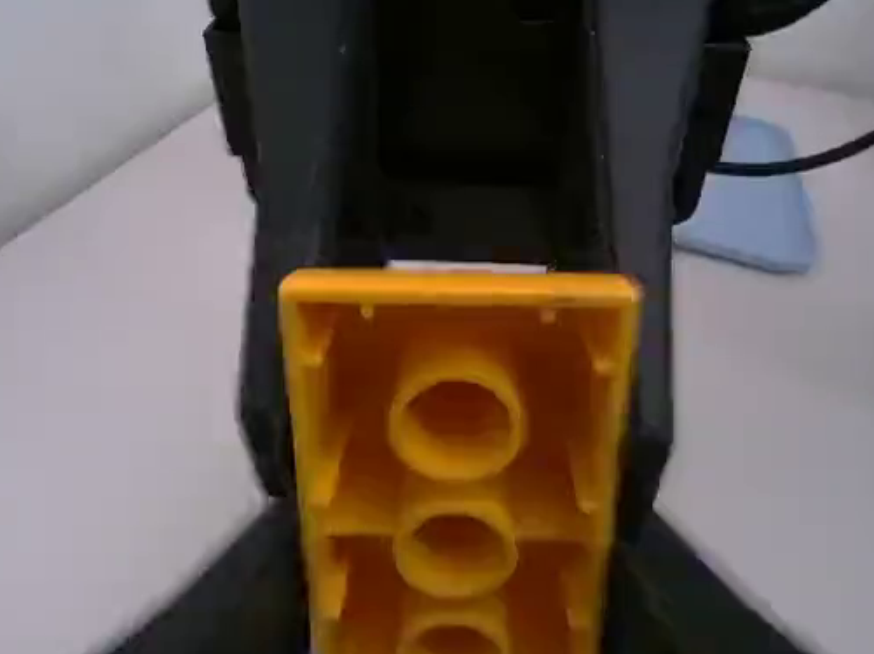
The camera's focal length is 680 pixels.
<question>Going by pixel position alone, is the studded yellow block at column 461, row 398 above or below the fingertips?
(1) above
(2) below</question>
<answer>1</answer>
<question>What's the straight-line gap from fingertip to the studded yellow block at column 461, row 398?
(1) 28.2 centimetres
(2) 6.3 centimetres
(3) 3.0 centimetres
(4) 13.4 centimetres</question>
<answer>3</answer>
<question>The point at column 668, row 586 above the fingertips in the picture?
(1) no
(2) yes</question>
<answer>1</answer>
